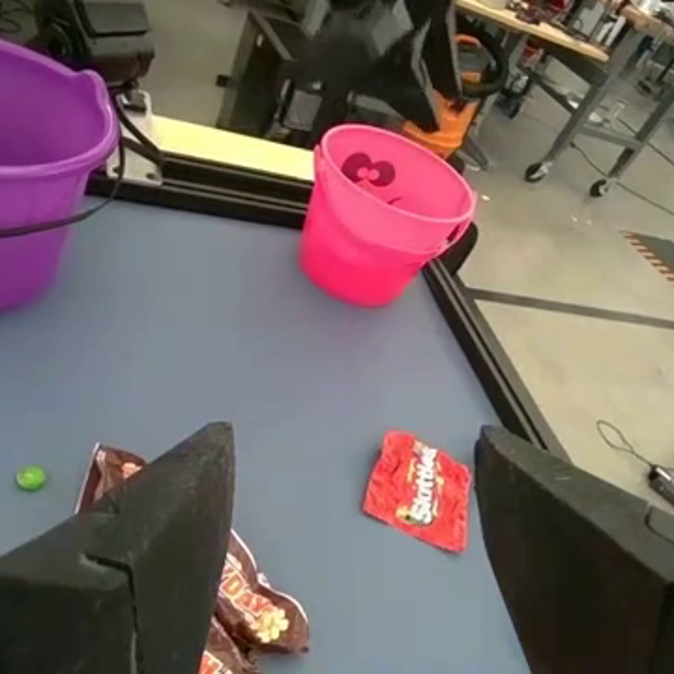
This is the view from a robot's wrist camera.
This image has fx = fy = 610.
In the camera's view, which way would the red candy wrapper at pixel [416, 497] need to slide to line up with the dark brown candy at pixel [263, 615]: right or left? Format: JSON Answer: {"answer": "left"}
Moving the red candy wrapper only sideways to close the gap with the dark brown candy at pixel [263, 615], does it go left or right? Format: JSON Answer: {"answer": "left"}
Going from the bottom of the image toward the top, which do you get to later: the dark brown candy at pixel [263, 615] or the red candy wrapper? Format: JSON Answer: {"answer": "the red candy wrapper"}
